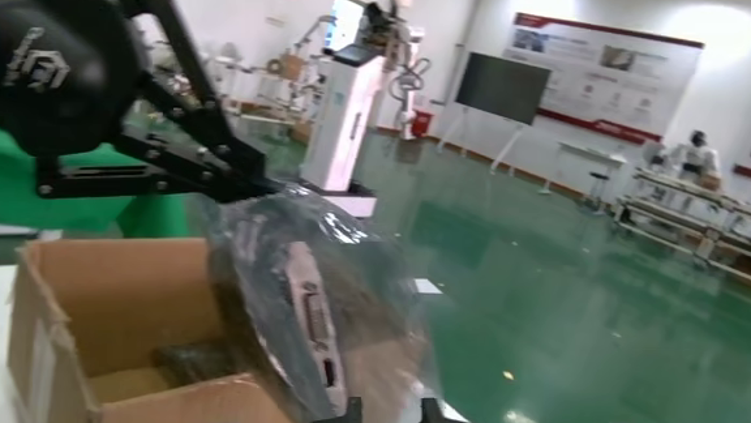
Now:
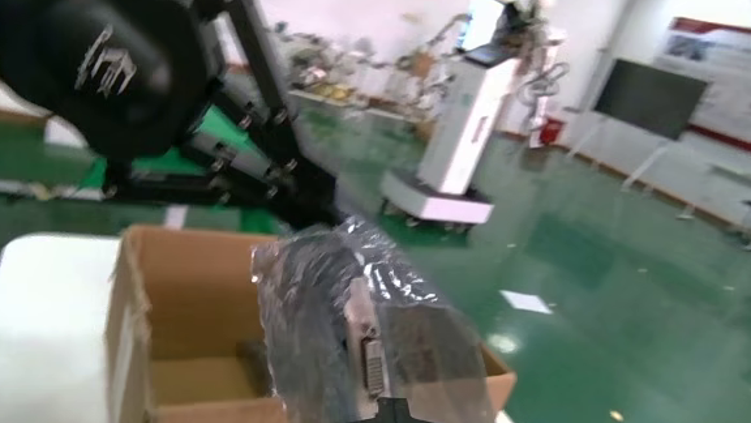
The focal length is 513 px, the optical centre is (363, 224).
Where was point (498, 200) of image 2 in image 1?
[380, 193]
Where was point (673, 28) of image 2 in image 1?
[516, 23]
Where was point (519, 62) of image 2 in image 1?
[386, 59]
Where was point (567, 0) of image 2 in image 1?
[422, 0]
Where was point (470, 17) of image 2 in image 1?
[334, 18]
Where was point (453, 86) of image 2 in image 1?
[325, 86]
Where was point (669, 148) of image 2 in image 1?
[524, 131]
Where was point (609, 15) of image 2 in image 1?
[460, 12]
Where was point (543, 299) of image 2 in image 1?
[432, 281]
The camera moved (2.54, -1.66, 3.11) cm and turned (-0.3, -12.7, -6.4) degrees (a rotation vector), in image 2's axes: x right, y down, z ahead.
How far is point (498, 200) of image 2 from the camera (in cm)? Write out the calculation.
In image 1: (380, 193)
Lens distortion: small
With the camera's turn undone = (380, 193) rotated by (0.3, 12.7, 6.4) degrees = (500, 198)
Shift in x = 500 − 498 = 2 px, too small to triangulate
Depth by eye ≈ 451.4 cm
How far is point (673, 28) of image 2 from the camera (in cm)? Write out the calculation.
In image 1: (516, 23)
Lens distortion: small
With the camera's turn undone = (516, 23) rotated by (0.3, 12.7, 6.4) degrees = (676, 26)
Shift in x = 676 − 673 = 3 px, too small to triangulate
Depth by eye ≈ 613.5 cm
